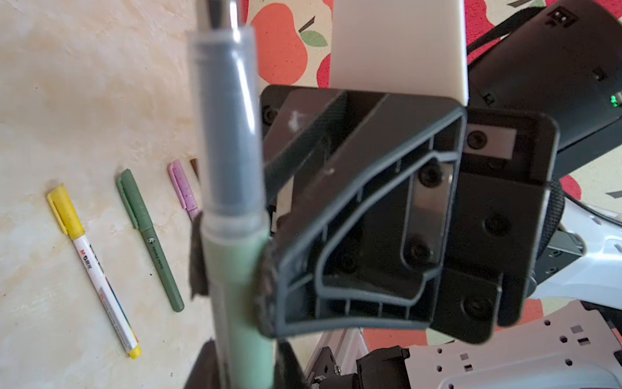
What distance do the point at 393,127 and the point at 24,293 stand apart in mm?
257

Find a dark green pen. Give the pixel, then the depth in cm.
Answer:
(150, 247), 33.2 cm

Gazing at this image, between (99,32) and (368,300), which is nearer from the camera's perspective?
(368,300)

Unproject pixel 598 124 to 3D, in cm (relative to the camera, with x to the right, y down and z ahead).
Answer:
(12.1, -3.0, 17.8)

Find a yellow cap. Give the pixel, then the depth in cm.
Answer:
(66, 212), 25.3 cm

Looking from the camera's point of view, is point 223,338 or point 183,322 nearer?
point 223,338

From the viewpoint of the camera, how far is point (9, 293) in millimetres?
210

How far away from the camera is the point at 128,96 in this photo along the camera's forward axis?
373mm

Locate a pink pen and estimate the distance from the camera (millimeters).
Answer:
(183, 192), 404 millimeters

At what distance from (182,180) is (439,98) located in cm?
34.9

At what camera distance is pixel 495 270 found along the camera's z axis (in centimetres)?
12.8

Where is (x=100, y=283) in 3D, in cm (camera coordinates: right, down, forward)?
(-16.8, 6.6, 27.0)

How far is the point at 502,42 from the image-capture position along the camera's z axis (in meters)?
0.190

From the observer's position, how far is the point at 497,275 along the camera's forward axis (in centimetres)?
12.7

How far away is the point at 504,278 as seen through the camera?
128mm

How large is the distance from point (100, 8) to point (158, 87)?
0.109 metres

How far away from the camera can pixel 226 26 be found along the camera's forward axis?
1.78 inches

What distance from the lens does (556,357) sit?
16.00 inches

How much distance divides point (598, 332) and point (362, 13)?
400 mm

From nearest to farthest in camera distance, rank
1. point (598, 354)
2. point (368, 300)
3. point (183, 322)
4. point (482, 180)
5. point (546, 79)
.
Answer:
point (368, 300), point (482, 180), point (546, 79), point (183, 322), point (598, 354)
